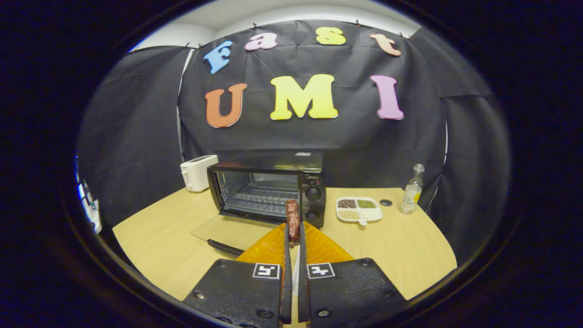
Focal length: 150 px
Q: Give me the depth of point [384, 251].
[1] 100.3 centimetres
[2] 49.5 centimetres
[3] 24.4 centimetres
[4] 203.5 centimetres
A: 3
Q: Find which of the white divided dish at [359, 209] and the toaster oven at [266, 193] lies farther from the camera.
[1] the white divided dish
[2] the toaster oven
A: 2
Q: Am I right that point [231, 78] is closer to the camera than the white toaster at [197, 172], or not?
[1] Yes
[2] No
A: 2
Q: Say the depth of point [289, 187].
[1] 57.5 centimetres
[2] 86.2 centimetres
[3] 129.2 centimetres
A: 1
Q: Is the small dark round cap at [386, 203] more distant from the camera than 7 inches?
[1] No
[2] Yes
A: 2
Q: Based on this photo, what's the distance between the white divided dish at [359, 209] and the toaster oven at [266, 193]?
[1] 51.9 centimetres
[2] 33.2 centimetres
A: 2
